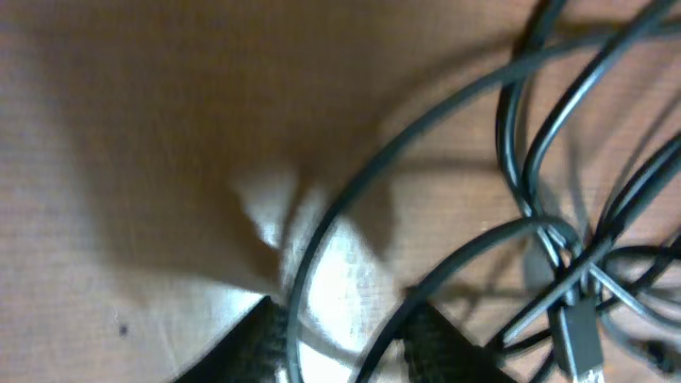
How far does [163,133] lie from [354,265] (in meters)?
0.065

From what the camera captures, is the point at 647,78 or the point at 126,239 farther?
the point at 647,78

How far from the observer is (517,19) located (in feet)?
0.300

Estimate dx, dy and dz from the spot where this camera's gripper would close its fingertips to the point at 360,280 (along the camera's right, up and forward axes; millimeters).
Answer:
(6, 5, 15)

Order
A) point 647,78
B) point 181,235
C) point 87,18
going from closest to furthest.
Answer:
point 87,18, point 181,235, point 647,78

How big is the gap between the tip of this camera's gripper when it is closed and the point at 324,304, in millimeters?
16

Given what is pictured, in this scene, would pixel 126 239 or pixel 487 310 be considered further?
pixel 487 310

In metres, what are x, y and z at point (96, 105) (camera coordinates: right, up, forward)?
(-0.053, 0.019, 0.074)

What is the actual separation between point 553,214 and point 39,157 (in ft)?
0.488

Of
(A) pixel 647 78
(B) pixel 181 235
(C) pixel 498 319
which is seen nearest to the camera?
(B) pixel 181 235

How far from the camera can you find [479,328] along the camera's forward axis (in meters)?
0.135

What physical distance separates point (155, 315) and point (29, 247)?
0.035 meters

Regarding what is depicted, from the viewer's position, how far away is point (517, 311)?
0.137 meters

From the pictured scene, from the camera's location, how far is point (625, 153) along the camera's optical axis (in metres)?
0.121

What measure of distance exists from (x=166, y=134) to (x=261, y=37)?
0.031m

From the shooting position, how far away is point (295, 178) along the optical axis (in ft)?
0.303

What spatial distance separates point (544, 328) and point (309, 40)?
0.138 metres

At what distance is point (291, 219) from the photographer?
3.81 inches

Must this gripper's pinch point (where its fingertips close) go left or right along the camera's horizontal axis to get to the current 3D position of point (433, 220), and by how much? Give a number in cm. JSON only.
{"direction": "right", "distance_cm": 3.0}

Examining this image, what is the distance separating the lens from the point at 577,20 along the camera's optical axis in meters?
0.096

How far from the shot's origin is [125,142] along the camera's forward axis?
7.8 cm

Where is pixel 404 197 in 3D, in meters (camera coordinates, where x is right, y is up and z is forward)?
(0.019, -0.002, 0.104)

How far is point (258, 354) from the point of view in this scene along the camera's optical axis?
0.071m

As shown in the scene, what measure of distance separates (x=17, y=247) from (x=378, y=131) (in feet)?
0.302

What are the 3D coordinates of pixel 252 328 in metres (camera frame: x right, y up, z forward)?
(-0.019, -0.029, 0.072)

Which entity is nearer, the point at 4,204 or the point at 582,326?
the point at 4,204

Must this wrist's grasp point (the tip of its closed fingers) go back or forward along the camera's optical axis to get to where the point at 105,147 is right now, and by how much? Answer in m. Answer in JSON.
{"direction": "back", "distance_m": 0.018}
